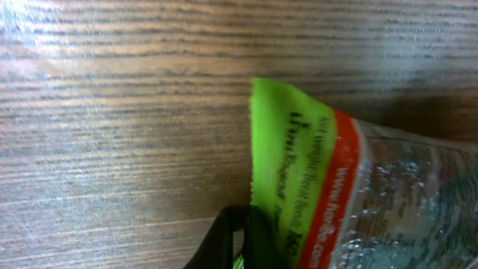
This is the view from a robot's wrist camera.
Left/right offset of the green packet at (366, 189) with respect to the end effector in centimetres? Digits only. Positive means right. 4.2
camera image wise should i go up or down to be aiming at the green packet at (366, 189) up
